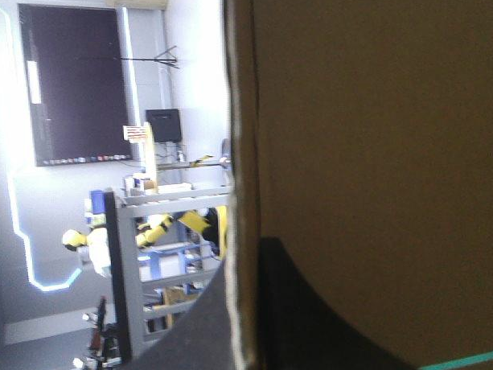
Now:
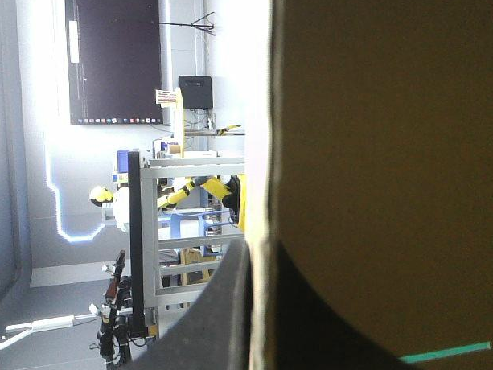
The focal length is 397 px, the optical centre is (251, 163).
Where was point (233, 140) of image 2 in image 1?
[207, 171]
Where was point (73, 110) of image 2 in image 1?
[38, 152]
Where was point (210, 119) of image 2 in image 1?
[181, 151]
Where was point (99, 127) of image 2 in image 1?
[66, 168]
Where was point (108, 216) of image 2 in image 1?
[84, 261]
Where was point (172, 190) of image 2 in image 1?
[149, 227]
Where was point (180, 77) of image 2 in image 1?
[147, 112]
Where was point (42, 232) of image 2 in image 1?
[12, 285]
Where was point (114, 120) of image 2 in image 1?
[82, 159]
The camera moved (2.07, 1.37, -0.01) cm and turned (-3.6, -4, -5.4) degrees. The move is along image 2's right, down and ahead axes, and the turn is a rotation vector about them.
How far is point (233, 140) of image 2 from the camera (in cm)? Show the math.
In image 1: (207, 171)
Lens distortion: small
Corrected for the turn = (207, 171) rotated by (3.6, 4, 5.4) degrees = (235, 143)
Parallax in y = 143 - 140 = 3 px, too small to triangulate
Depth ≈ 412.4 cm
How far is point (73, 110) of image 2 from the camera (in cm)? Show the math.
In image 1: (38, 152)
Lens distortion: small
Corrected for the turn = (38, 152) rotated by (3.6, 4, 5.4) degrees = (74, 110)
Parallax in x = 74 - 73 = 1 px, too small to triangulate
Depth ≈ 465.1 cm
